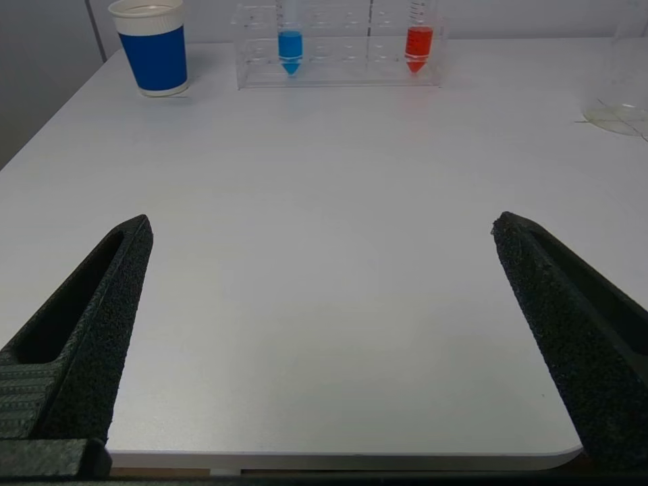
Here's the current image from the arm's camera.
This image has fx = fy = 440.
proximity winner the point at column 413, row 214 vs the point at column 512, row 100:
point at column 413, row 214
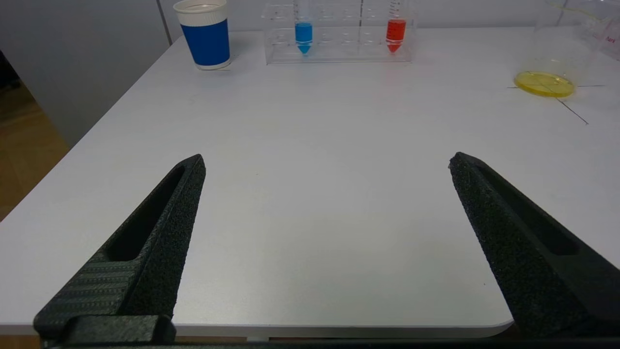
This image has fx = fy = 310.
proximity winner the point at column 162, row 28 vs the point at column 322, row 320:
point at column 322, row 320
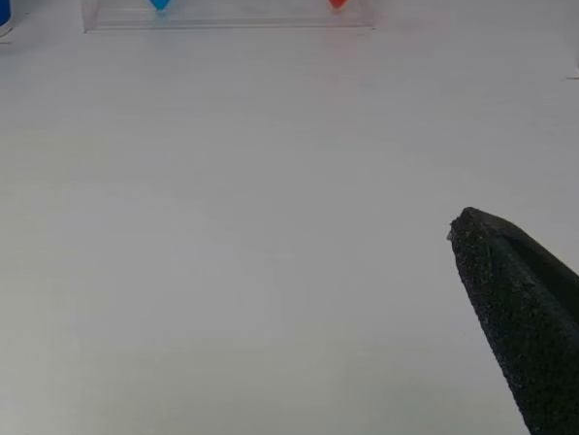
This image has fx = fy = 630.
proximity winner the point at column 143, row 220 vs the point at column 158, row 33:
point at column 143, row 220
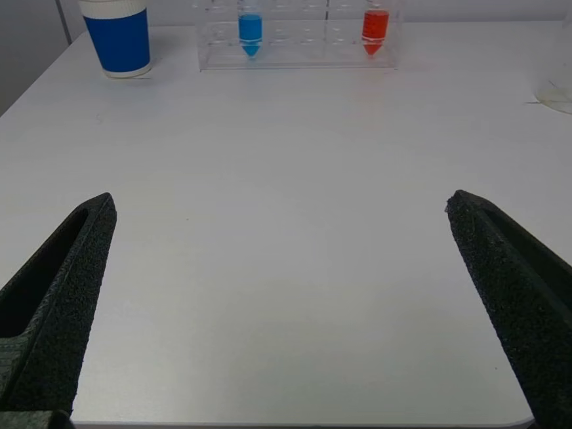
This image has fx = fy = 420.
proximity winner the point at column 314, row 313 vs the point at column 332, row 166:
point at column 314, row 313
